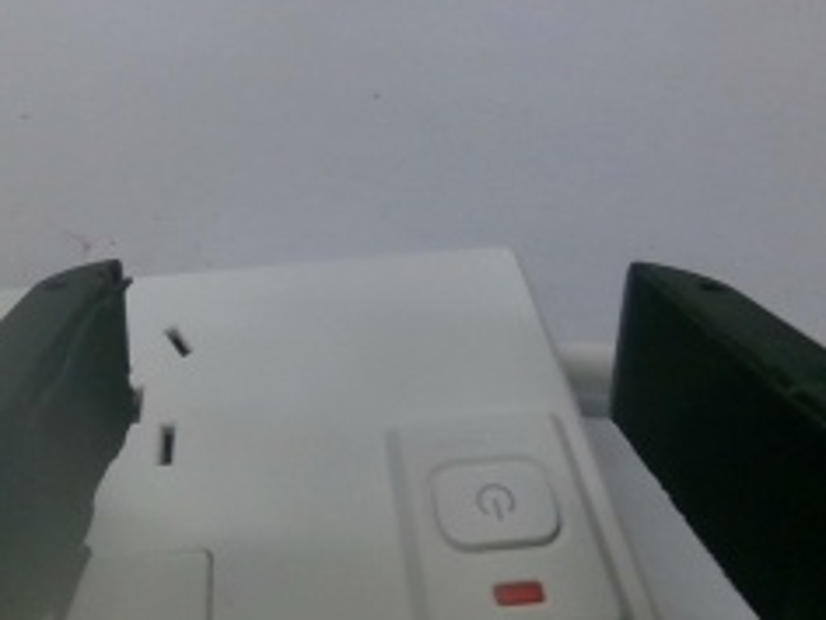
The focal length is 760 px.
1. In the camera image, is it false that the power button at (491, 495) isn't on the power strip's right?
Yes
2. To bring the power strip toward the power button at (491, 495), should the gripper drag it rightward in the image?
Yes
